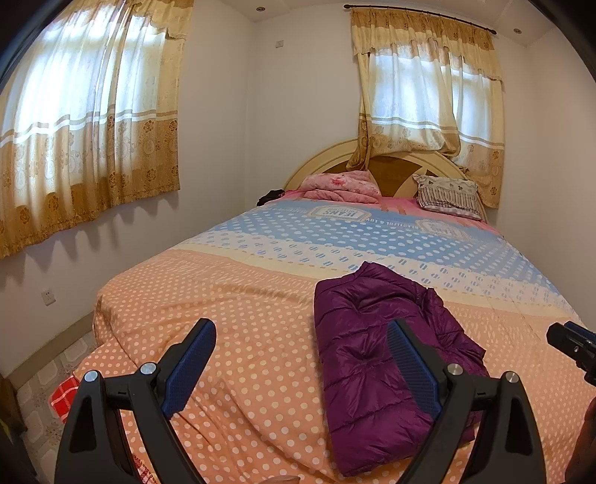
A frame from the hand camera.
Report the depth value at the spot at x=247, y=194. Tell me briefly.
Depth: 2.36m.

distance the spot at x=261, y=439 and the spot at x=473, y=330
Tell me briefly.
Somewhere around 0.45m.

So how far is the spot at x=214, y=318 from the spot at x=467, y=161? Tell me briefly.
~2.13m

